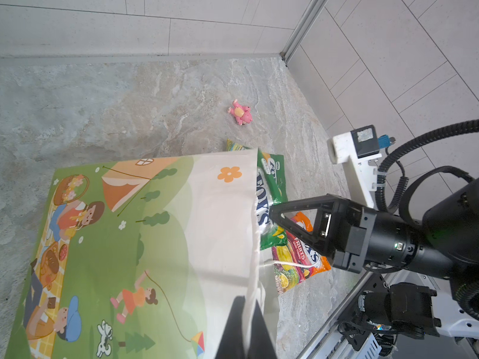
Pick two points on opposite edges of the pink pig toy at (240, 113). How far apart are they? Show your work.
Physical span ≈ 6.3 cm
Opposite edges: (231, 107), (251, 120)
Span in the image = sqrt((251 - 231)^2 + (120 - 107)^2) = 24 px
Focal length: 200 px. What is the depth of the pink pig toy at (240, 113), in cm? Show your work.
Distance from the camera = focal length * physical span / span in the image = 200 * 6.3 / 24 = 52.5 cm
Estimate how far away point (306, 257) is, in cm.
42.7
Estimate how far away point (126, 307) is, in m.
0.183
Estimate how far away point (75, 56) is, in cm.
41.5
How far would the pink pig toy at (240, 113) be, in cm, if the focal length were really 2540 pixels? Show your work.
Distance from the camera = focal length * physical span / span in the image = 2540 * 6.3 / 24 = 666.8 cm
